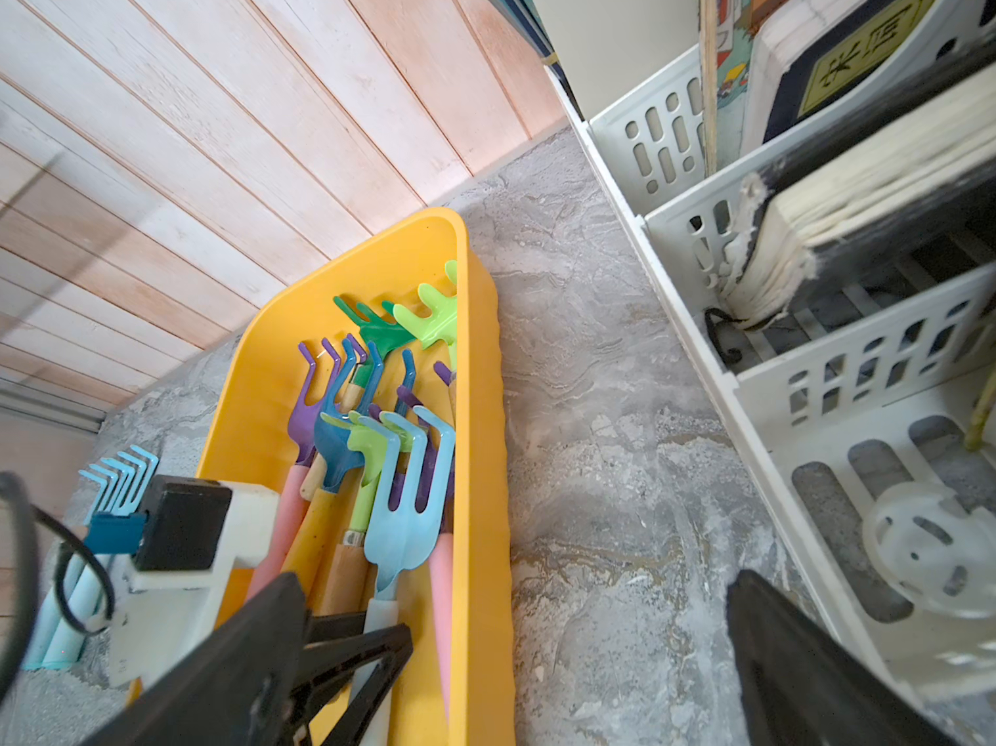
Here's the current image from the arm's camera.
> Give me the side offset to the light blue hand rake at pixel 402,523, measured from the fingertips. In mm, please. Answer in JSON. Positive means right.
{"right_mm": -73}
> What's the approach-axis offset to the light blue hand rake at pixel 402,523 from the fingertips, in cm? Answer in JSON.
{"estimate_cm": 13.1}
